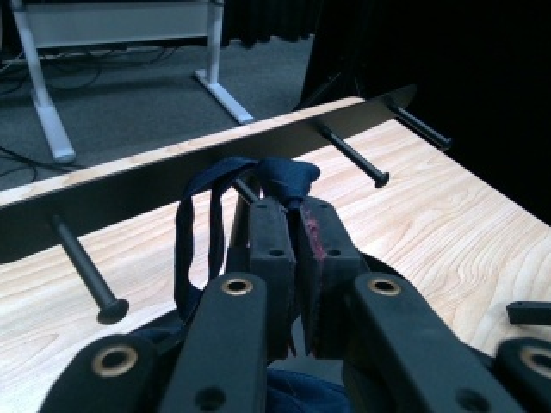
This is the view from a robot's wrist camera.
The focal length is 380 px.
Give me the depth of the spot at (16, 179). [mm] A rough figure will do. Return JSON.
Answer:
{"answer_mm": 1200}
camera to the spot at (372, 197) distance pls
[mm] A rough figure will do. Return JSON.
Answer:
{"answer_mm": 453}
Of the dark blue strap at (278, 176) and the spot at (272, 234), which sits deeper in the scene? Return JSON.
Answer:
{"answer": "dark blue strap at (278, 176)"}
Find the distance between the spot at (93, 138) and the camera. [mm] A rough figure will do. Return JSON.
Answer:
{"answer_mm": 1400}
What distance is the spot at (346, 171) from the camera at? [mm] A rough figure will do. Return JSON.
Answer:
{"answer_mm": 479}
The spot at (148, 147) is how far from the camera? [mm] A rough figure will do. Return JSON.
Answer:
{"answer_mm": 1426}
Find the real distance, not the image one, between the spot at (93, 138) and the dark blue strap at (278, 176). [mm] A rough figure will do. Return JSON.
Answer:
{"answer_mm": 1481}
